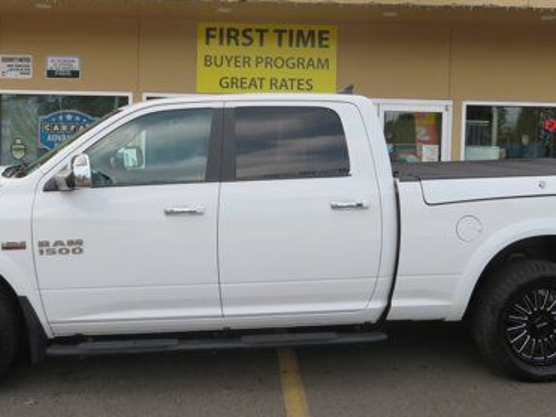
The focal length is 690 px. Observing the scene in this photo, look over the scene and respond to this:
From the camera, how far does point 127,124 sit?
464 centimetres

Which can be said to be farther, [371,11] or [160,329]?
[371,11]

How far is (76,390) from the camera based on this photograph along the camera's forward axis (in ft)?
15.5

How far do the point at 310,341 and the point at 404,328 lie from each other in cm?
191

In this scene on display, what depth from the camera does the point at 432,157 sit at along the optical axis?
9.83 m

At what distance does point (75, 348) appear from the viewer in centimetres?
449

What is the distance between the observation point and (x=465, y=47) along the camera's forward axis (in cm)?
974

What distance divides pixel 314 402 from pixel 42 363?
2.15 meters

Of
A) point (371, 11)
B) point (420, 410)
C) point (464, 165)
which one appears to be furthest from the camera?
point (371, 11)

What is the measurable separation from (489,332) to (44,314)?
3.00 metres

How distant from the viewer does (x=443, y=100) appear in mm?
9762

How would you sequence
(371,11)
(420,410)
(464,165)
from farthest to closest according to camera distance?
(371,11)
(464,165)
(420,410)

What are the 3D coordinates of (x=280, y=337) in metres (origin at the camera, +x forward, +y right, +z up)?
(4.69, 0.01, -0.86)

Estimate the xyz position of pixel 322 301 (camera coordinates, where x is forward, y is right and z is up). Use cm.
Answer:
(471, 30, -62)

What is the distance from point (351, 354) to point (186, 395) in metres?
1.49

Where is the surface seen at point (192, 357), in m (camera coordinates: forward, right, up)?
(5.44, -0.67, -1.16)

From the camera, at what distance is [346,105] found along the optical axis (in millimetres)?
4886

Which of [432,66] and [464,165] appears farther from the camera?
[432,66]

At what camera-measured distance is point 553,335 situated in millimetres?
4959

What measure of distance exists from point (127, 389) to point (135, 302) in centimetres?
67

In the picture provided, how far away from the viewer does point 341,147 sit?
15.7 feet

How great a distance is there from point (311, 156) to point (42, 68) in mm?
6041
